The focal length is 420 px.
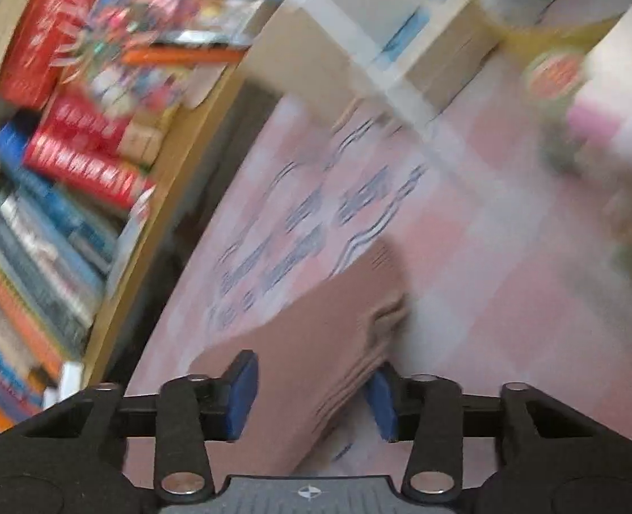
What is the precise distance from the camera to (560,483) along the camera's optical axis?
1.98 inches

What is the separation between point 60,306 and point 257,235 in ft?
1.027

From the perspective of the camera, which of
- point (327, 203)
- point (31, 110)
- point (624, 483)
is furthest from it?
point (31, 110)

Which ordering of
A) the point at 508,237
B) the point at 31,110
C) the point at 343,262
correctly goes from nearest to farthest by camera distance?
1. the point at 508,237
2. the point at 343,262
3. the point at 31,110

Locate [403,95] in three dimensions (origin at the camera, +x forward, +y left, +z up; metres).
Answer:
(0.172, -0.038, 0.070)

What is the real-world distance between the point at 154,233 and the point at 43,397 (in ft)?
1.109

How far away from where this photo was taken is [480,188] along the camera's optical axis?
0.498 feet

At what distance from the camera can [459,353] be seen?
138 millimetres

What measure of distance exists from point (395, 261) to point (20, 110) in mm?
424

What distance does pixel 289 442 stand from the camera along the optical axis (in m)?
0.142

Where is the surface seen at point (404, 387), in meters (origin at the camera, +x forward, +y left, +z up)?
(0.096, -0.021, -0.031)

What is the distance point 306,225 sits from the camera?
9.34 inches

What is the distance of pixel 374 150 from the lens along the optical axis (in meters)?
0.210

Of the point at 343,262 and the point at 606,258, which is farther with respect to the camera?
the point at 343,262

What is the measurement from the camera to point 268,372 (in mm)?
166

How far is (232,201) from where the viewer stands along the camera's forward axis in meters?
0.333

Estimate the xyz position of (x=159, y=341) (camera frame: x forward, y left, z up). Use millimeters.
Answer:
(370, 145, -78)

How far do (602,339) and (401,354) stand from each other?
0.075m

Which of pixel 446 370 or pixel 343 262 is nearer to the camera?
pixel 446 370

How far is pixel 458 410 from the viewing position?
0.079 m

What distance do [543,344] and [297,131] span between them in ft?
0.716

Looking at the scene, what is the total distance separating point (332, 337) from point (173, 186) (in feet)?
0.825

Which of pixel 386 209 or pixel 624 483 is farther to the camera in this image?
pixel 386 209
